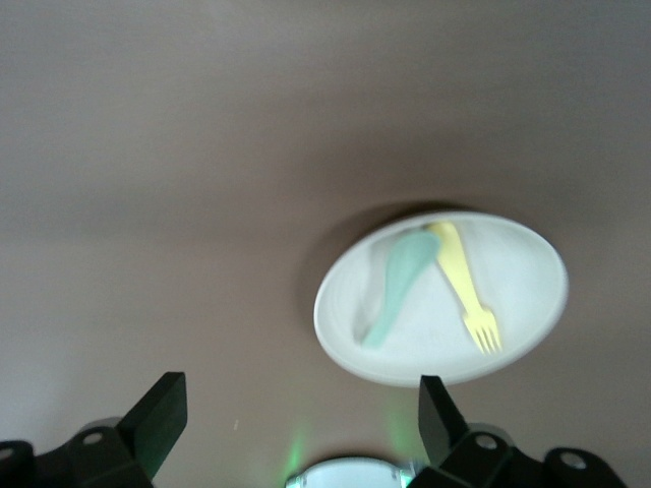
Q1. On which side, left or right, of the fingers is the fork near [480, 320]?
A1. Right, I think.

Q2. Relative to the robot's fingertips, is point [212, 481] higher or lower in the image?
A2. In the image, point [212, 481] appears lower than the robot's fingertips.

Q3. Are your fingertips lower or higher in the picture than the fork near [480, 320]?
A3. The fingertips are lower in the picture.

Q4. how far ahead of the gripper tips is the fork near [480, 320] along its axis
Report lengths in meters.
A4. Still 0.186 meters.

